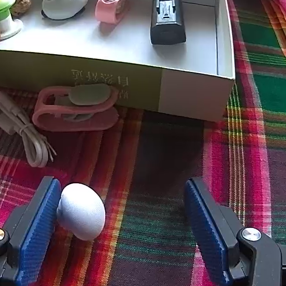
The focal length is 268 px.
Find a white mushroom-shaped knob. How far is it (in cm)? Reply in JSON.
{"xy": [81, 211], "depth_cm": 10.3}
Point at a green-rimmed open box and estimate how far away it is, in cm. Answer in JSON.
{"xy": [191, 89], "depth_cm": 13.6}
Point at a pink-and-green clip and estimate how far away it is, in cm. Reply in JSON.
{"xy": [79, 106], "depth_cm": 14.1}
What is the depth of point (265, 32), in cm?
21.4
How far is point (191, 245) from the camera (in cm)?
11.0
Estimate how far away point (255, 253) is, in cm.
6.4
